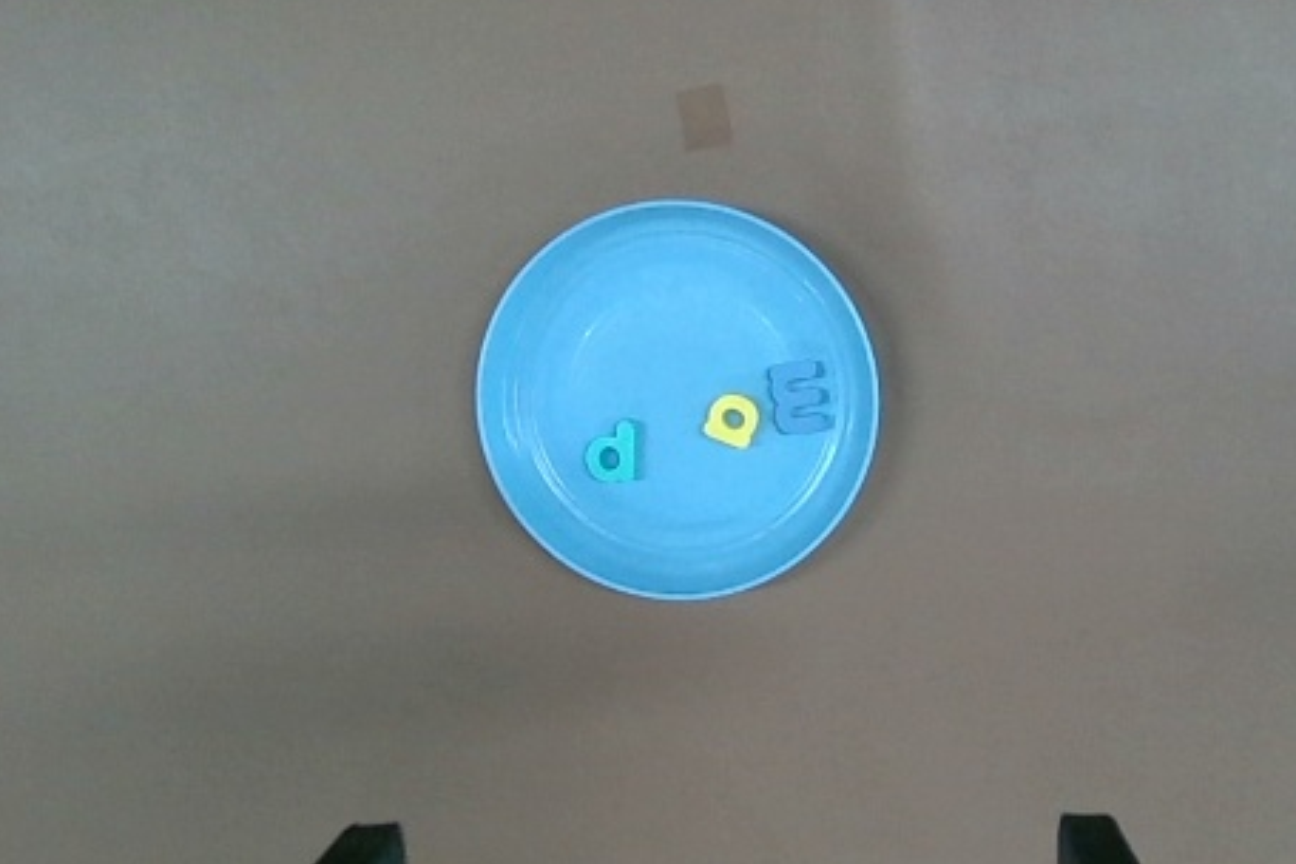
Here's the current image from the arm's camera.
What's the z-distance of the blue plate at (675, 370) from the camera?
0.560 meters

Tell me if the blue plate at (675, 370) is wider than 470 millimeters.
no

